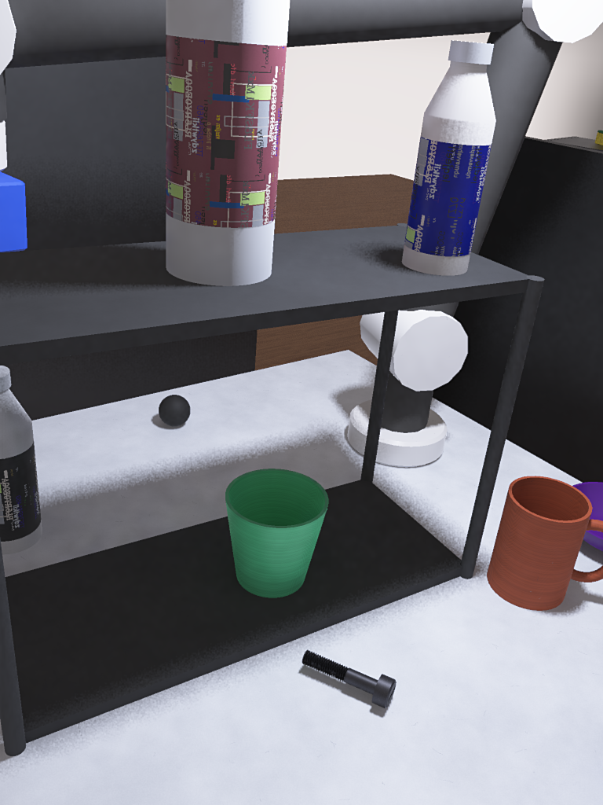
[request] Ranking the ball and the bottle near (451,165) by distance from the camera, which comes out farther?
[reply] the ball
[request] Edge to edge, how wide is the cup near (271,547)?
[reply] 8 cm
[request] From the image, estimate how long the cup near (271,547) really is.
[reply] 11 cm
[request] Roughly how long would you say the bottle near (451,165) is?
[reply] 16 cm
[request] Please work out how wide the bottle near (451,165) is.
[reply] 5 cm
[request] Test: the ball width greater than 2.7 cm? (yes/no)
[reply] yes
